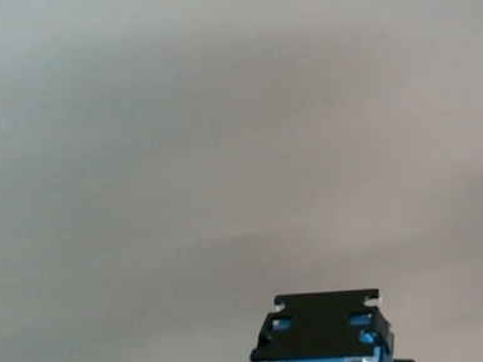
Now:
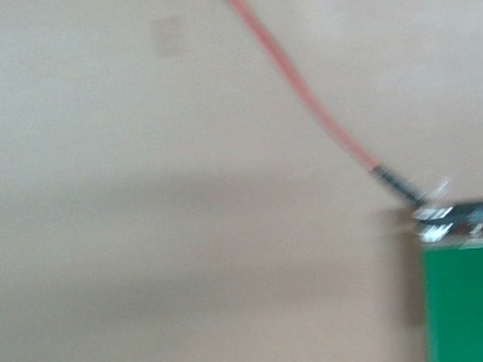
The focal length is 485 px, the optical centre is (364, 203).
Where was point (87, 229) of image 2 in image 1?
[220, 174]
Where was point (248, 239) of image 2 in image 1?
out of view
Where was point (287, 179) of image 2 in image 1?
out of view
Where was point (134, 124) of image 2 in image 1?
out of view
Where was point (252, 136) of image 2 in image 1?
out of view
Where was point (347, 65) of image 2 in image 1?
out of view
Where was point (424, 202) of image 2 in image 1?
out of view
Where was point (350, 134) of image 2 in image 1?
out of view
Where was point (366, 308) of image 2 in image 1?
out of view
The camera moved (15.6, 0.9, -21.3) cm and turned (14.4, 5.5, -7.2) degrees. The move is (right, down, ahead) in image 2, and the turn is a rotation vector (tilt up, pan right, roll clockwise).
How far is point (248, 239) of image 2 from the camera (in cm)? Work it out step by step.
Same point in image 1: out of view, so can't triangulate
Depth ≈ 43.2 cm
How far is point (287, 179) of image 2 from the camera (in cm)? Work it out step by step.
Same point in image 1: out of view, so can't triangulate
Depth ≈ 42.3 cm
